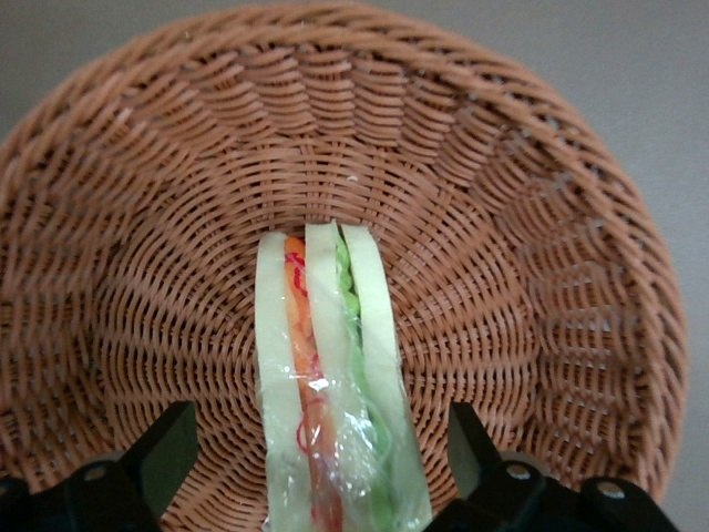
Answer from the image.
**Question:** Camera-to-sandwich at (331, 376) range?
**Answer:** 15.6 cm

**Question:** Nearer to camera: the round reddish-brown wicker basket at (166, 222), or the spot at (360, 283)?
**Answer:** the spot at (360, 283)

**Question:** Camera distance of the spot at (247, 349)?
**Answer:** 20.8 cm

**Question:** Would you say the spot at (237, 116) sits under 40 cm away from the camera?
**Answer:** yep

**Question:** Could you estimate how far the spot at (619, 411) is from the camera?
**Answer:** 17.3 cm

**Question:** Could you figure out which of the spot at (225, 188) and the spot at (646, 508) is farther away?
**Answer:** the spot at (225, 188)

